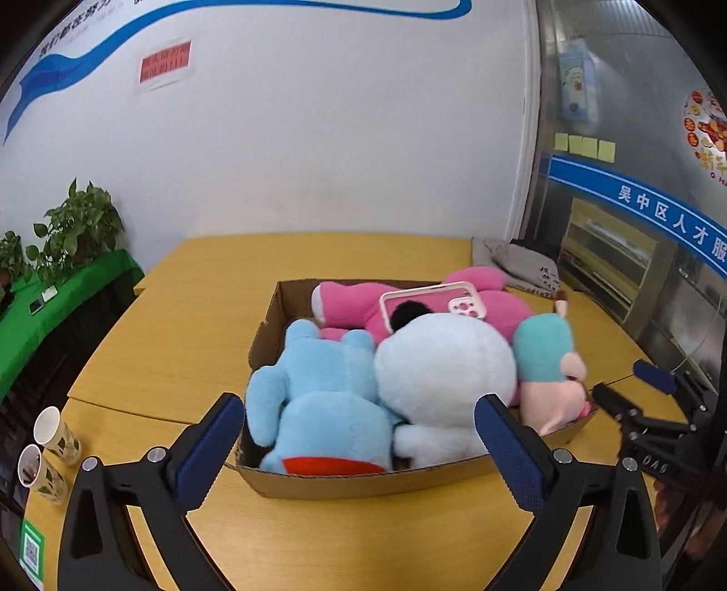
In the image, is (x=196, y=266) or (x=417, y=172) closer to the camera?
(x=196, y=266)

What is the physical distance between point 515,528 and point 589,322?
25.35 inches

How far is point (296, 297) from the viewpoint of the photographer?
492 mm

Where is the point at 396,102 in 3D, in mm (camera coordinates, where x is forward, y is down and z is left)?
(736, -707, -126)

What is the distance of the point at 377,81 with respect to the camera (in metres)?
0.688

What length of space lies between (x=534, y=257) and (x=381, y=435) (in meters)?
0.825

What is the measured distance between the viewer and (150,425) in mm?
296

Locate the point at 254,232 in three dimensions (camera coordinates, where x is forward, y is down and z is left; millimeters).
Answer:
(951, -296, 387)

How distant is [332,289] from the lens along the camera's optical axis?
43.5cm

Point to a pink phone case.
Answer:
(432, 306)

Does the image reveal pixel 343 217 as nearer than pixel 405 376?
No

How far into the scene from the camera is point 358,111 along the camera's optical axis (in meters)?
0.748

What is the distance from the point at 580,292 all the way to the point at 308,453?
101.3 cm

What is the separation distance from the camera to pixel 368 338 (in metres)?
0.375

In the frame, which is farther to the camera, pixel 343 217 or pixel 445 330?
pixel 343 217

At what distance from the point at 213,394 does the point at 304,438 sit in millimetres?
216

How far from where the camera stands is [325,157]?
0.832m

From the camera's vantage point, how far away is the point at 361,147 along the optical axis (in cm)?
82.4
